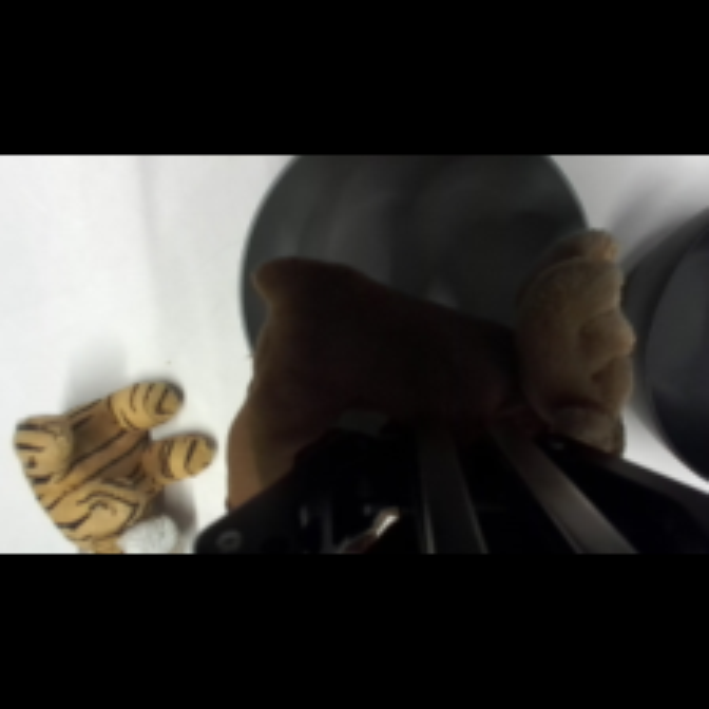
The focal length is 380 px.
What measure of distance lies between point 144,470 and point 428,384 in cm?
21.6

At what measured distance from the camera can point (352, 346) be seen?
13.2 centimetres

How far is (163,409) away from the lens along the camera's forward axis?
24.4 centimetres

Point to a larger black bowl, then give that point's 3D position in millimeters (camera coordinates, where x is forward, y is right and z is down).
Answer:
(678, 324), at (252, 212, -23)

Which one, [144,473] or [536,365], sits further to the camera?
[144,473]

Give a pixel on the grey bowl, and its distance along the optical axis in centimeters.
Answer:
[397, 213], 23.3 centimeters

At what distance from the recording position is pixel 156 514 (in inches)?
10.03

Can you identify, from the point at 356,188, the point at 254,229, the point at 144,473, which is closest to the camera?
the point at 254,229

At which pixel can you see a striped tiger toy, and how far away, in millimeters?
[109,460], 231 millimeters

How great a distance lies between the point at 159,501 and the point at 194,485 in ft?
0.079

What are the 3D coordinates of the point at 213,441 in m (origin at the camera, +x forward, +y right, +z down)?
(0.266, -0.099, 0.057)

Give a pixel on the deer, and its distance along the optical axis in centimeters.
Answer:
(416,362), 13.1 centimeters

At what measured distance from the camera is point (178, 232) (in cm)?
23.8

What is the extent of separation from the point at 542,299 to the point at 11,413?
330 millimetres

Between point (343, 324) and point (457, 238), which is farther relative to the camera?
point (457, 238)

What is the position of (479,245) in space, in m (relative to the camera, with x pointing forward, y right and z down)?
(0.235, 0.076, -0.070)

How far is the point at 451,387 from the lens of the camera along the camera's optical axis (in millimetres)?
128

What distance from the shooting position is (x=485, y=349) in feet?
0.435

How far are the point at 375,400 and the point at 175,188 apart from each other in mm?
196

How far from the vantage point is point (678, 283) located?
24.5 cm

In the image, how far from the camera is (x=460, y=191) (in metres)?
0.227
